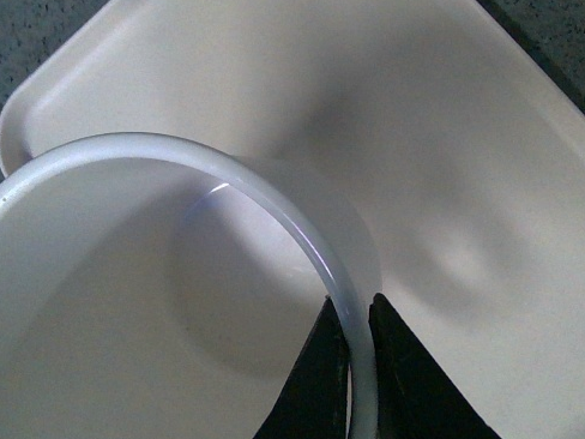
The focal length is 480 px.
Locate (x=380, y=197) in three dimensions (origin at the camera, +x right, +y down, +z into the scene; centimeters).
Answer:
(3.9, -1.0, 20.9)

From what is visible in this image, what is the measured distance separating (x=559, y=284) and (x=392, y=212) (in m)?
0.076

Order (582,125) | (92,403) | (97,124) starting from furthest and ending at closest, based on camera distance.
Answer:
(97,124), (582,125), (92,403)

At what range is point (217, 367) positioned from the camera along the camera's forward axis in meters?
0.173

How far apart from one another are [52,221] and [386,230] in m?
0.136

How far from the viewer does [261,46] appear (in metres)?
0.220

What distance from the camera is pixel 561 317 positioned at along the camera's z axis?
194 millimetres

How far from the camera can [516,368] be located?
0.648 ft

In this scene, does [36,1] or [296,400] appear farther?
[36,1]

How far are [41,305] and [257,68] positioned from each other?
140 mm

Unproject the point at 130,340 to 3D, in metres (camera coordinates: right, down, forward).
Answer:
(-0.051, 0.038, 0.154)

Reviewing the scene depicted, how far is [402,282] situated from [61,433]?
0.137 meters

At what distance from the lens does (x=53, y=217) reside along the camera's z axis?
0.111 m

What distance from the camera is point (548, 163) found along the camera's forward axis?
0.196 metres

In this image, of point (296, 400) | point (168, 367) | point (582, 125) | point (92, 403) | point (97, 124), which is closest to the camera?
point (296, 400)

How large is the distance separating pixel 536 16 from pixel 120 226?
0.188 meters

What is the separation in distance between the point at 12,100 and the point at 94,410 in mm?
175

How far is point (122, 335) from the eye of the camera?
152 mm

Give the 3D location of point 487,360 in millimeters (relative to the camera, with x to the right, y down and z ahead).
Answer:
(83, 60, 200)

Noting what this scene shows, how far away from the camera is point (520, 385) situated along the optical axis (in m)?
0.197

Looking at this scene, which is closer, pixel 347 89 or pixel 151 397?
pixel 151 397

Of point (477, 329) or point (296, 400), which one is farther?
point (477, 329)

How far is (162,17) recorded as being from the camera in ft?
0.751
